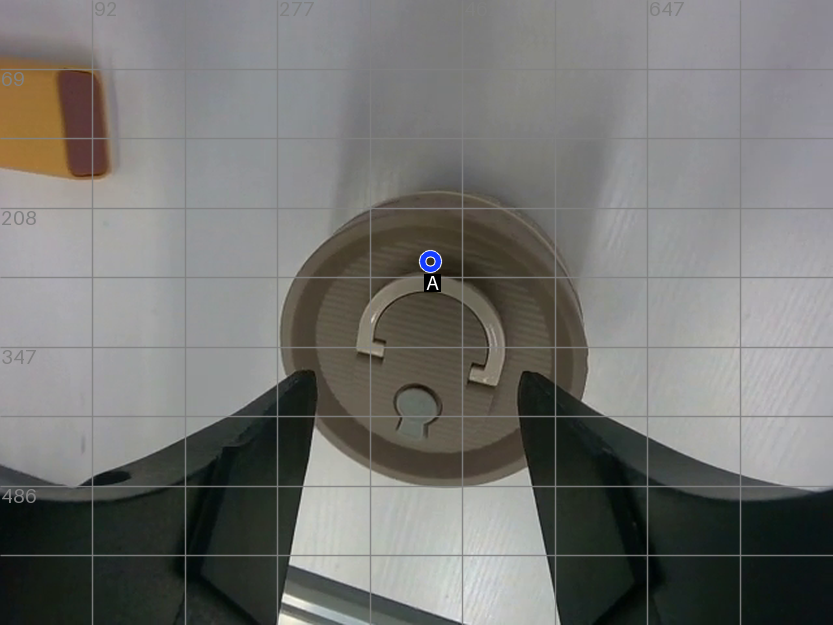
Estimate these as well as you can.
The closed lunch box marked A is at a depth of 176 millimetres.
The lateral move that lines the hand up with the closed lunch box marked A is 5 millimetres to the right.
